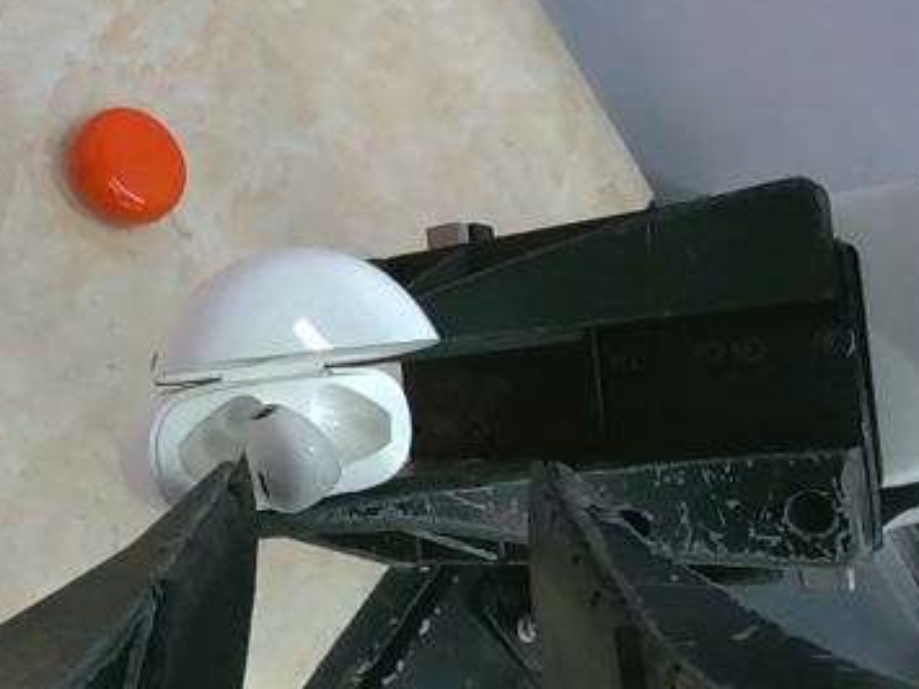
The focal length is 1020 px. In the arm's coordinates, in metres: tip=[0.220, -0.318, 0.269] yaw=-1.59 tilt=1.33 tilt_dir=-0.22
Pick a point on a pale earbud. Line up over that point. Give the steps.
Pale earbud: pixel (291, 454)
Going straight down, the gripper lands at: (328, 510)
Gap right in the picture ≈ -0.010 m
Gap up in the picture ≈ 0.007 m
Picture right, in the arm's axes = (cos(yaw), sin(yaw)) = (cos(-1.59), sin(-1.59)) = (-0.019, -1.000)
Picture up, in the arm's axes = (-sin(yaw), cos(yaw)) = (1.000, -0.019)
Move = gap right × picture right + gap up × picture up = -0.010 × (-0.019, -1.000) + 0.007 × (1.000, -0.019) = (0.007, 0.010) m
Goal = tip + move = (0.220, -0.318) + (0.007, 0.010) = (0.227, -0.308) m
Distance to move = √(0.007² + 0.010²) = 0.012 m
Lined up before the move (within 0.02 m)? 0.012 < 0.02, so yes
